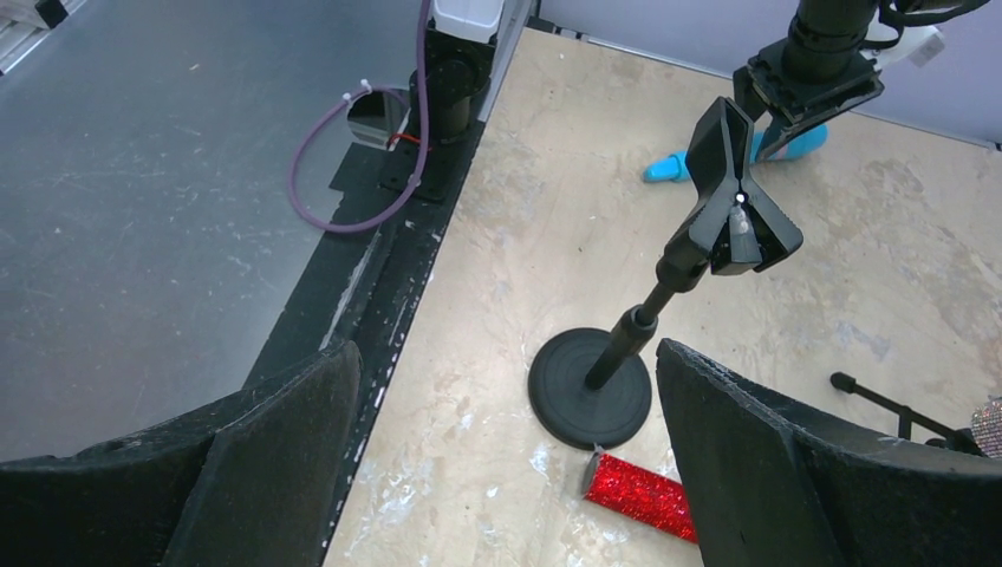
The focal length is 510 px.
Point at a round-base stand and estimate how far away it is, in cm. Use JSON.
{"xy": [590, 416], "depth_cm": 43.6}
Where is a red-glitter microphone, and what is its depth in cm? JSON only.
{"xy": [628, 489], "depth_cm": 39.0}
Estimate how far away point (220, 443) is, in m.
0.080
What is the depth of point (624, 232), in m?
0.546
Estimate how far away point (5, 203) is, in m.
0.473
